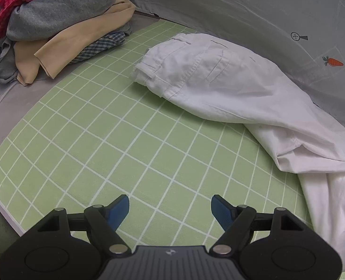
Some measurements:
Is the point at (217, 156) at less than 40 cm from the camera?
Yep
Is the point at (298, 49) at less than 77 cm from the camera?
Yep
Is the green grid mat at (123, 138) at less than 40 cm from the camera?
Yep
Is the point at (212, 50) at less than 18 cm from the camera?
Nope
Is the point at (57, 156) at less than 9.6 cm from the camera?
Nope
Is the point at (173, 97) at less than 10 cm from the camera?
Nope
